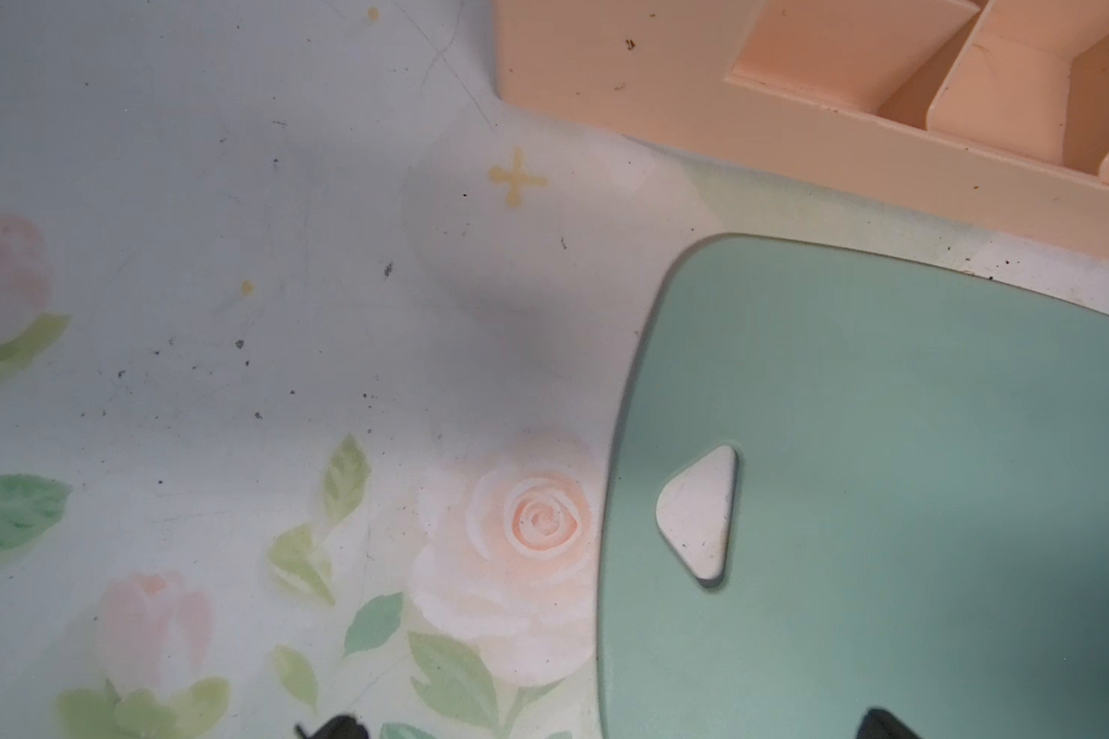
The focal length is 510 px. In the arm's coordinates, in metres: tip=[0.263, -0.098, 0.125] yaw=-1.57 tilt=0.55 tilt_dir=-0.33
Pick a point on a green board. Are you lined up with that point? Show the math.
Green board: at (964, 431)
Where the gripper would land: (562, 557)
Gap right in the image ≈ 0.191 m
Gap up in the image ≈ 0.049 m
Image right, in the arm's axes = (cos(yaw), sin(yaw)) = (cos(-1.57), sin(-1.57)) = (0.001, -1.000)
Image up, in the arm's axes = (-sin(yaw), cos(yaw)) = (1.000, 0.001)
Move = gap right * image right + gap up * image up = 0.191 * (0.001, -1.000) + 0.049 * (1.000, 0.001) = (0.049, -0.191) m
New position = tip + move = (0.263, -0.098) + (0.049, -0.191) = (0.312, -0.289) m
Distance to move = sqrt(0.049^2 + (-0.191)^2) = 0.197 m
Lined up (within 0.02 m)? 0.197 >= 0.02, so no
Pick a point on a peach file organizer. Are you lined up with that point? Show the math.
Peach file organizer: at (1095, 102)
Where the gripper would land: (562, 557)
Gap right in the image ≈ 0.222 m
Gap up in the image ≈ 0.179 m
Image right, in the arm's axes = (cos(yaw), sin(yaw)) = (cos(-1.57), sin(-1.57)) = (0.001, -1.000)
Image up, in the arm's axes = (-sin(yaw), cos(yaw)) = (1.000, 0.001)
Move = gap right * image right + gap up * image up = 0.222 * (0.001, -1.000) + 0.179 * (1.000, 0.001) = (0.179, -0.222) m
New position = tip + move = (0.263, -0.098) + (0.179, -0.222) = (0.442, -0.320) m
Distance to move = sqrt(0.179^2 + (-0.222)^2) = 0.285 m
Lined up (within 0.02 m)? 0.285 >= 0.02, so no
